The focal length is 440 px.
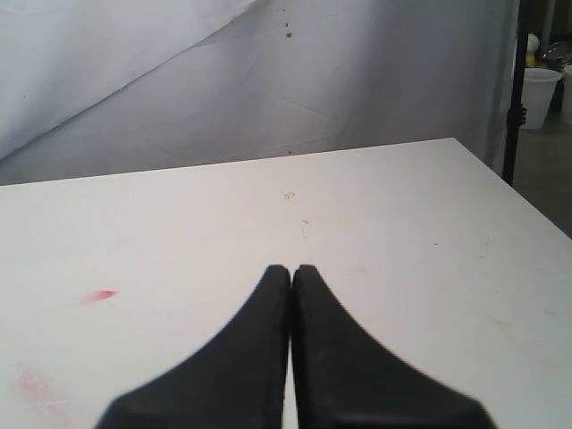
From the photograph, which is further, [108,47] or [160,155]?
[160,155]

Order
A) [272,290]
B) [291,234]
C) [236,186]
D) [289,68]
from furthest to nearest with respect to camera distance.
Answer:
[289,68], [236,186], [291,234], [272,290]

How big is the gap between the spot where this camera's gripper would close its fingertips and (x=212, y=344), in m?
0.047

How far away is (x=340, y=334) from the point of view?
0.080 metres

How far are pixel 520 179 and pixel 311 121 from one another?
1.746 m

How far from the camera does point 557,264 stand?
17.39 inches

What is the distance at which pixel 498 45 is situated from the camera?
3.200 ft

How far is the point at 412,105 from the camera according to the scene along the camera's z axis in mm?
1024

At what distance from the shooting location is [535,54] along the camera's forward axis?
3554 millimetres

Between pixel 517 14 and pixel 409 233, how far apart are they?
2.230ft

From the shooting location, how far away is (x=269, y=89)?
3.180 ft

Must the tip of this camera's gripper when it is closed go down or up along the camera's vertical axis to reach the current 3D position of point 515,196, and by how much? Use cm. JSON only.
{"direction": "up", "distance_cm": 3.4}

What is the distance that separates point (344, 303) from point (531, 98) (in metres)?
2.966

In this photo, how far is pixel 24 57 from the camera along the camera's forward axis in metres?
0.866

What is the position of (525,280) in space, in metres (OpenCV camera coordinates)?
(0.230, 0.080, 0.426)

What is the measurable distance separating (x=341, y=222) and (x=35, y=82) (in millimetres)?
719

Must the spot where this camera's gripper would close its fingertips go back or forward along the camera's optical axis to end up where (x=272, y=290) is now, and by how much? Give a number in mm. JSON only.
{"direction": "back", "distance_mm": 21}

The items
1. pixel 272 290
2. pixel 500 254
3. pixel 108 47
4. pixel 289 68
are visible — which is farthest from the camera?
pixel 289 68

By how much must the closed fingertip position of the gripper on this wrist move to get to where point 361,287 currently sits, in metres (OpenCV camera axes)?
(0.073, 0.055, 0.311)

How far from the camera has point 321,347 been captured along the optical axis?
0.075 metres

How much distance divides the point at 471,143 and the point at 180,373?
113.7cm

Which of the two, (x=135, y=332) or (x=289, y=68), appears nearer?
(x=135, y=332)

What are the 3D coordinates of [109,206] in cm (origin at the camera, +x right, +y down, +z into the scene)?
(-24.1, 1.4, 60.8)

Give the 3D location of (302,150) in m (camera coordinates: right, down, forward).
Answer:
(0.041, -0.109, 1.046)

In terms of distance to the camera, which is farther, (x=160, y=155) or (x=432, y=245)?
(x=160, y=155)

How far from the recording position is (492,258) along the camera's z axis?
456mm

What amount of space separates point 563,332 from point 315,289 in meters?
0.360
